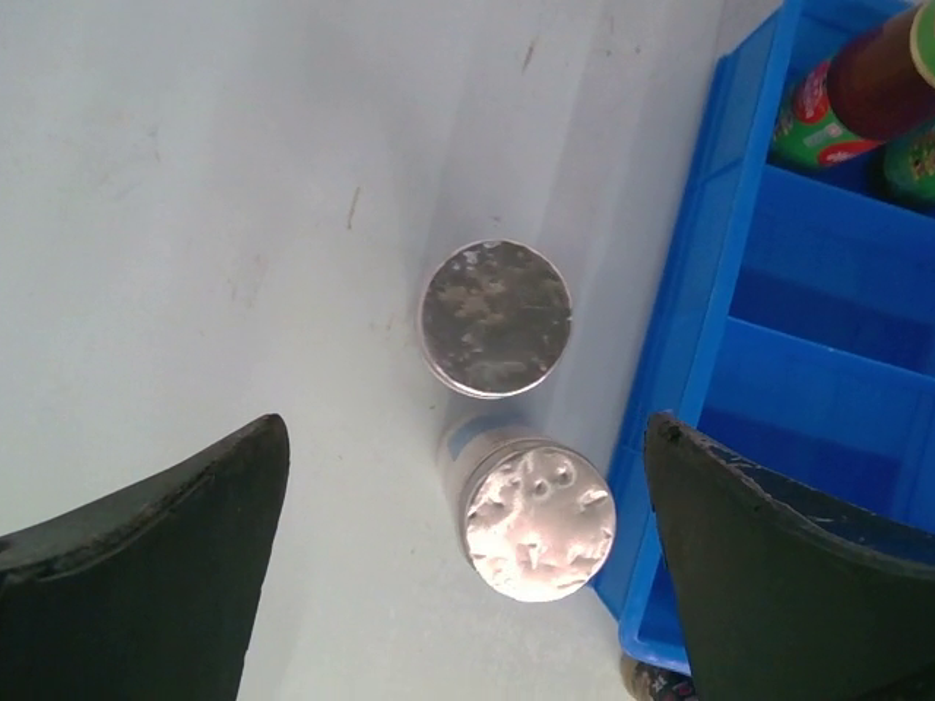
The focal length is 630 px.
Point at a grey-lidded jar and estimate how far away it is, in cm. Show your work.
Position in the image: (531, 500)
Edges: (457, 523), (605, 483)
Size in the image = √((605 - 457)² + (523 - 483)²) = 153 px
Real size ≈ 5.5 cm
Depth = focal length · real size / size in the image = 630 · 5.5 / 153 = 22.6 cm
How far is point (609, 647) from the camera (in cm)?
38.3
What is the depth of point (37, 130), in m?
0.345
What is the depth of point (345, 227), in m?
0.364
